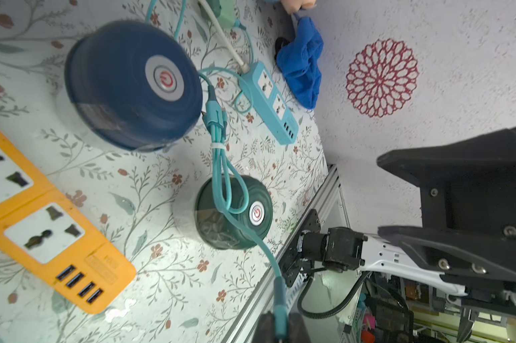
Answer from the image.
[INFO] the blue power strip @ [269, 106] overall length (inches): 5.8
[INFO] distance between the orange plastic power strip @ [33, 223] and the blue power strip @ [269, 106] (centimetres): 32.1
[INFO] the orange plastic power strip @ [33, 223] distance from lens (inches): 6.6
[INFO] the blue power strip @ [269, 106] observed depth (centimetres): 38.9
